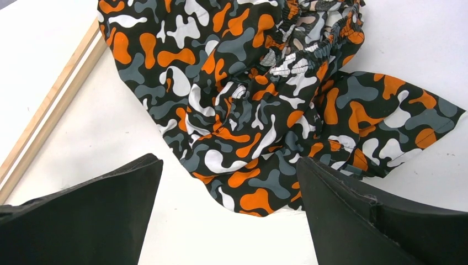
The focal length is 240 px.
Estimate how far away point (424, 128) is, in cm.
29.9
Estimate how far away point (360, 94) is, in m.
0.31
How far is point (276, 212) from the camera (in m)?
0.36
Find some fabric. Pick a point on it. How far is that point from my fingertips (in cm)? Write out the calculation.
Where the fingertips would meet: at (228, 160), depth ≈ 14.9 cm
Fabric: at (229, 64), depth ≈ 33.5 cm
Ahead = object depth - fingertip depth = 33.5 - 14.9 = 18.6 cm
Right of the fingertips ≈ -0.1 cm
Down from the fingertips ≈ -11.2 cm
Straight-line distance = sqrt(ahead^2 + right^2 + down^2) = sqrt(18.6^2 + (-0.1)^2 + (-11.2)^2) = 21.7 cm
